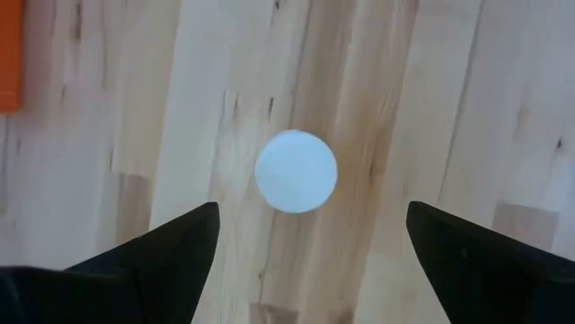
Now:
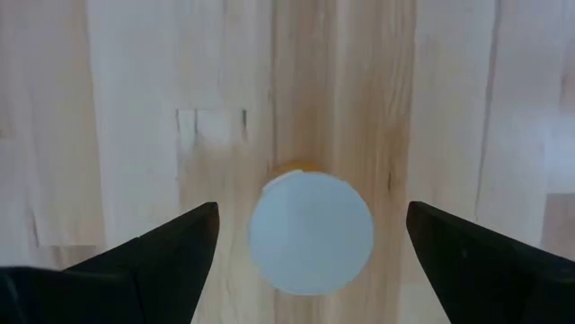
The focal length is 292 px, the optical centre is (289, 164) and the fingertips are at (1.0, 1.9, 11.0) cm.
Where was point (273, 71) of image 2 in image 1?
[297, 74]
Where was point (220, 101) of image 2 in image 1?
[256, 90]
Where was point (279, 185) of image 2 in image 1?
[281, 139]
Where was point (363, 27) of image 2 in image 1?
[368, 53]
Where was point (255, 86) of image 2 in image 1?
[282, 83]
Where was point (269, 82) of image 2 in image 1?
[294, 82]
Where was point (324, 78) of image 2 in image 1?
[334, 85]
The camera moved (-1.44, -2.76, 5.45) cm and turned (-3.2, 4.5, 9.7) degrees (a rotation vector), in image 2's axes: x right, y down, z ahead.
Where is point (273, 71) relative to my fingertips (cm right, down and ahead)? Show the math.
Same point in image 1: (297, 74)
Lens distortion: small
With the camera's turn undone = (297, 74) rotated by (3.2, -4.5, -9.7) degrees = (257, 57)
Shift in x = 257 - 273 = -16 px
Pixels from centre = 257 - 289 = -32 px
Depth = (focal length × move right - pixels from centre × move ahead) / shift = (292 × (-1.44) - (-32) × 5.45) / (-16) = (-420.48 - (-174.4)) / (-16) = -246.08 / (-16) = 15.4 cm
Right of the camera = (x - centre x) × depth / focal length = (273 - 289) × 15.4 / 292 = -0.8 cm
Down from the camera = (y - centre y) × depth / focal length = (71 - 164) × 15.4 / 292 = -4.9 cm
From the fingertips = (right, down, depth) - fingertips = (-0.8, -4.9, 15.4) - (1.0, 1.9, 11.0) = (-1.8, -6.8, 4.4) cm
If I closed now, would that point be between the fingertips? no
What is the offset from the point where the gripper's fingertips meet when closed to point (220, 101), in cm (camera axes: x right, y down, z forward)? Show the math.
Same point in image 1: (256, 90)
Lens distortion: small
With the camera's turn undone = (256, 90) rotated by (3.2, -4.5, -9.7) degrees = (218, 80)
Shift in y = 80 - 101 = -21 px
Pixels from centre = 80 - 164 = -84 px
Depth = (focal length × move down - pixels from centre × move ahead) / shift = (292 × (-2.76) - (-84) × 5.45) / (-21) = (-805.92 - (-457.8)) / (-21) = -348.12 / (-21) = 16.6 cm
Right of the camera = (x - centre x) × depth / focal length = (220 - 289) × 16.6 / 292 = -3.9 cm
Down from the camera = (y - centre y) × depth / focal length = (101 - 164) × 16.6 / 292 = -3.6 cm
From the fingertips = (right, down, depth) - fingertips = (-3.9, -3.6, 16.6) - (1.0, 1.9, 11.0) = (-4.9, -5.5, 5.6) cm
If I closed now, would that point be between the fingertips? no
